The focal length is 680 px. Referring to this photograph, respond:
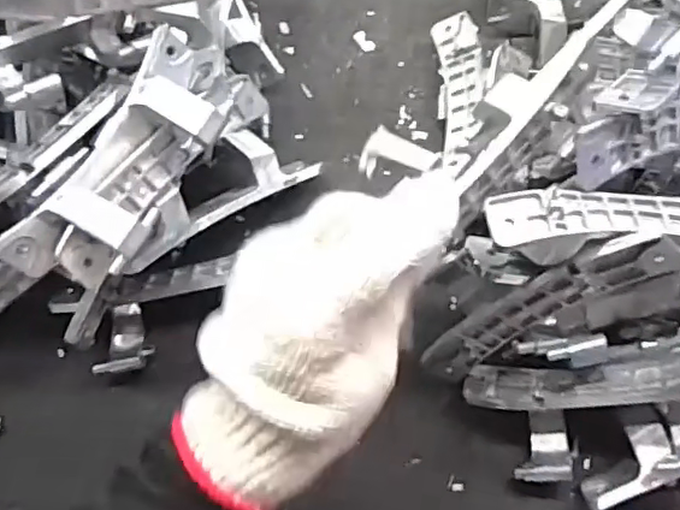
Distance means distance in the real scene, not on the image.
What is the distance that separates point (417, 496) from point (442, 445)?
31 millimetres

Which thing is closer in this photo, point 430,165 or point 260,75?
point 430,165

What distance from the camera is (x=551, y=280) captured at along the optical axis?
0.342m

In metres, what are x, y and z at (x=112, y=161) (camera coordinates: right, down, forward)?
(-0.123, -0.051, 0.367)

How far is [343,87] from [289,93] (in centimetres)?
4.0

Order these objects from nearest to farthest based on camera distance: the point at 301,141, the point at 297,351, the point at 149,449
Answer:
the point at 297,351 → the point at 149,449 → the point at 301,141

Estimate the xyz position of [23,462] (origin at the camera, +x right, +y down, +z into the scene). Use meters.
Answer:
(-0.189, 0.123, 0.421)

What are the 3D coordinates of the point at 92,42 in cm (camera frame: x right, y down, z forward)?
(-15.3, -13.1, 41.2)

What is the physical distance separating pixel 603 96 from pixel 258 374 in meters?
0.212

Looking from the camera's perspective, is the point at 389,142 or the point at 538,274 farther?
the point at 389,142

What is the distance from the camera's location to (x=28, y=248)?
1.140 ft

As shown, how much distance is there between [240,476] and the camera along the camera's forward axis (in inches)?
11.27

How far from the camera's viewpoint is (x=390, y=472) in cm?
40.1

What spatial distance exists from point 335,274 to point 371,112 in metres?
0.249

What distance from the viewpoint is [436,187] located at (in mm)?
284

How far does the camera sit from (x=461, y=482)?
392 millimetres

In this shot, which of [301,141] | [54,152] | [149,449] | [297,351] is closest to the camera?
[297,351]

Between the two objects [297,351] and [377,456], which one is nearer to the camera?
[297,351]

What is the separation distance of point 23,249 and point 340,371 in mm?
183

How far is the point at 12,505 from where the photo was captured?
0.412 metres

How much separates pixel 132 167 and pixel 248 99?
8.5 cm

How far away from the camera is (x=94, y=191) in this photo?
1.163 ft

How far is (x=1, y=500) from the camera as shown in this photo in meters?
0.413
